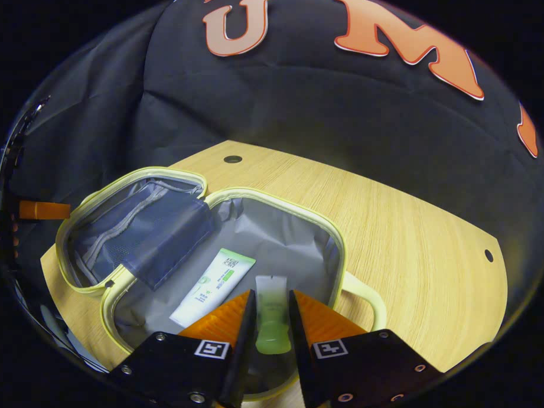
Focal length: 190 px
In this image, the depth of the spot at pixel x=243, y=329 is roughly 3.2 inches.
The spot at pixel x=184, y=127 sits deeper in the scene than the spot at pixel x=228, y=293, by 18.1 inches.
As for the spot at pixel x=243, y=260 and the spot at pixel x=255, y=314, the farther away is the spot at pixel x=243, y=260.
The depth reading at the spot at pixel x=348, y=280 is 7.9 inches.
